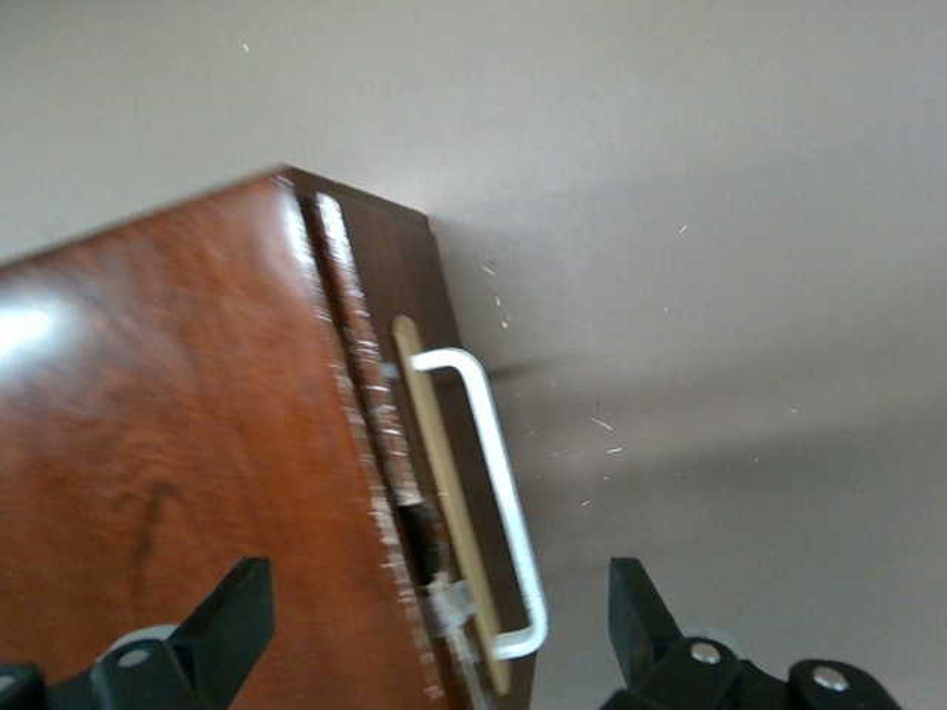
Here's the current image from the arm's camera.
Q1. With depth held fixed, what translation aligns the gripper with the white handle at 511,644? Reply in plain English.
A1. Aiming the tool tip at the white handle at 511,644 without moving forward requires 27 millimetres to the right and 89 millimetres down.

Q2. What distance is the white handle at 511,644 from the camera at? Reply in plain English.
A2. The picture puts the white handle at 511,644 at a depth of 285 millimetres.

